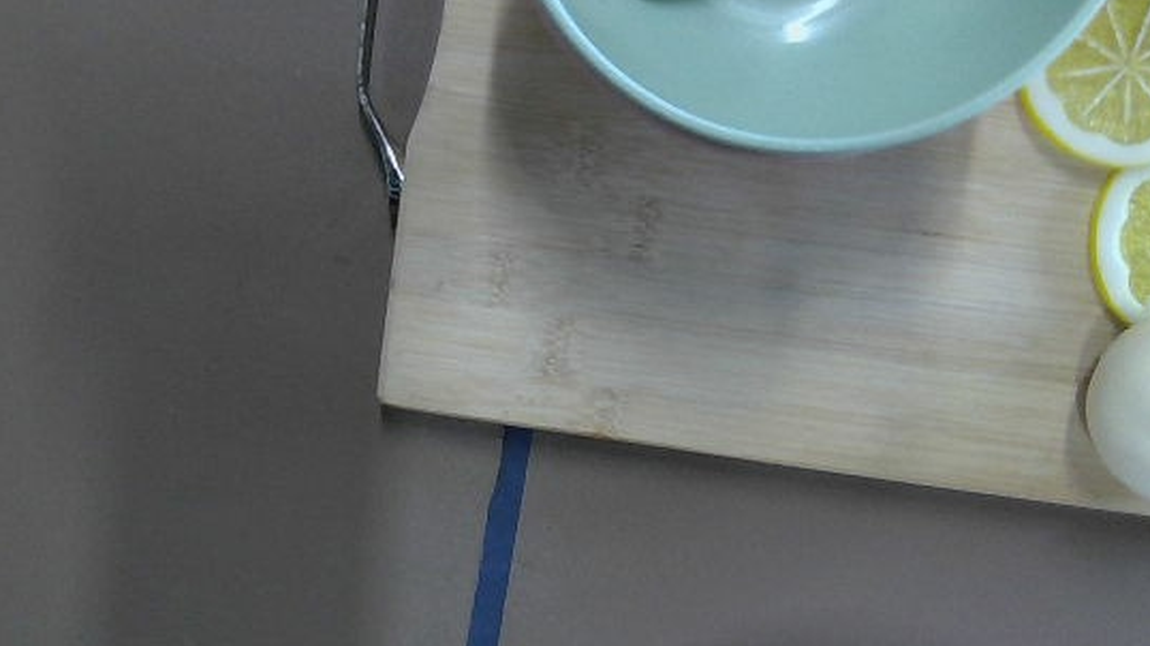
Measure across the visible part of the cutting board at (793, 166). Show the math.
Actual size: about 19.5 cm
Edges: (419, 114), (1088, 208)
Size in pixels = sqrt((1088 - 419)^2 + (208 - 114)^2) = 676 px
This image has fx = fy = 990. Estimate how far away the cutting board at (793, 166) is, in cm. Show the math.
Depth = focal length * actual size / size in pixels = 990 * 19.5 / 676 = 28.6 cm
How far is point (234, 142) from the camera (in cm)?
30.5
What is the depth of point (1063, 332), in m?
0.287
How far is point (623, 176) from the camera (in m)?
0.288
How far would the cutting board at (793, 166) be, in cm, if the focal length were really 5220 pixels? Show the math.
Depth = focal length * actual size / size in pixels = 5220 * 19.5 / 676 = 150.6 cm
